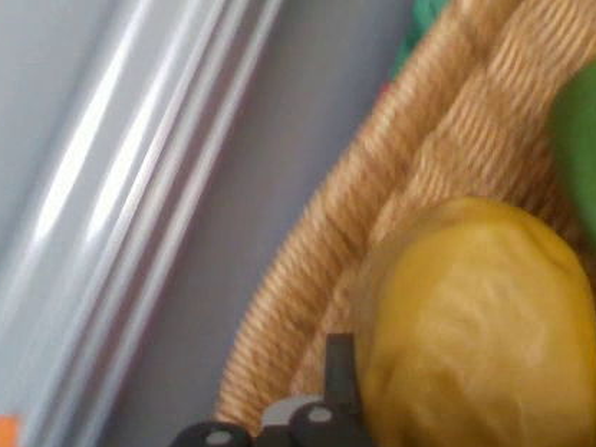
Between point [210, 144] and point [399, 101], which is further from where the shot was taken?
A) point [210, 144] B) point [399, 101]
A
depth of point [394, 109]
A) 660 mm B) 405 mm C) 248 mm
C
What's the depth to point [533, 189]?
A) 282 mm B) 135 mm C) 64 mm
A
